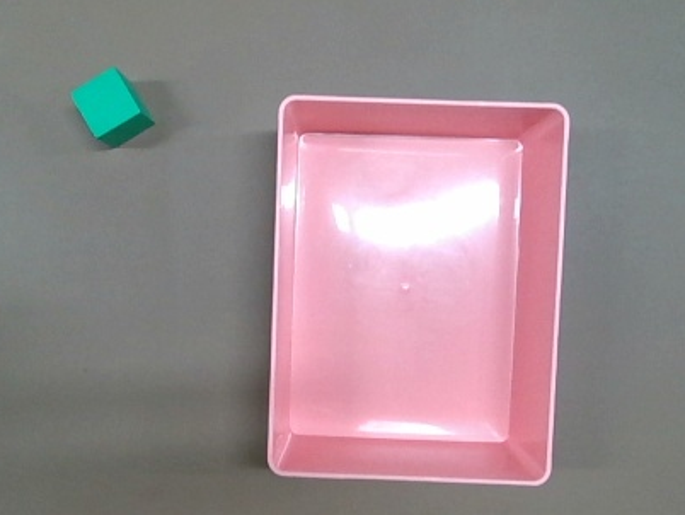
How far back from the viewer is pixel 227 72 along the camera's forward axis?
656 mm

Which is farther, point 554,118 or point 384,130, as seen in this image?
point 384,130

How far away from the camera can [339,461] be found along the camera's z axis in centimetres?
58.9

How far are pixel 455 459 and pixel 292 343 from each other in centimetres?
19.2

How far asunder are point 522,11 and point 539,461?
42.6 cm

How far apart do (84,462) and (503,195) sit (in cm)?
49.8

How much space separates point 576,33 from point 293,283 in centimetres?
36.7

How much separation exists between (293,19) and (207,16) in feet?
0.280

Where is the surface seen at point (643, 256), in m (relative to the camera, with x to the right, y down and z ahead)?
(0.295, 0.000, 0.656)

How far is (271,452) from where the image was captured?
21.78 inches

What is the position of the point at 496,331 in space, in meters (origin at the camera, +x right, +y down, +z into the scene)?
(0.152, 0.074, 0.653)

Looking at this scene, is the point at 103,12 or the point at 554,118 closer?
the point at 554,118

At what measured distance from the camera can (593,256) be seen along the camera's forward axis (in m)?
0.655

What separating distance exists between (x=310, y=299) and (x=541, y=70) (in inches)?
12.44

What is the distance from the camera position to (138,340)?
0.651 m

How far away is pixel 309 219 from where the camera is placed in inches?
25.80

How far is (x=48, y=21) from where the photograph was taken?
0.656 metres

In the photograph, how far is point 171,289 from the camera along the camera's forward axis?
652 mm

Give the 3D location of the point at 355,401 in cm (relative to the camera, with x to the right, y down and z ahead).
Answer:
(1.2, 14.4, 65.3)

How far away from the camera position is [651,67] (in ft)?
2.161

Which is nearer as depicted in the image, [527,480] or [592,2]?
[527,480]
